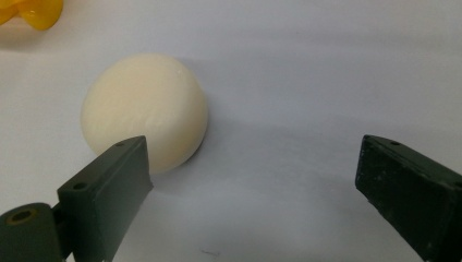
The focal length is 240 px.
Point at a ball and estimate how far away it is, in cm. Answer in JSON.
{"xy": [144, 111], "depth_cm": 11.8}
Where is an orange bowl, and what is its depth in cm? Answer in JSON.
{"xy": [33, 12], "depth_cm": 20.0}
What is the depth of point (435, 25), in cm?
14.5
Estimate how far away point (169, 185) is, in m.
0.141
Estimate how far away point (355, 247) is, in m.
0.114
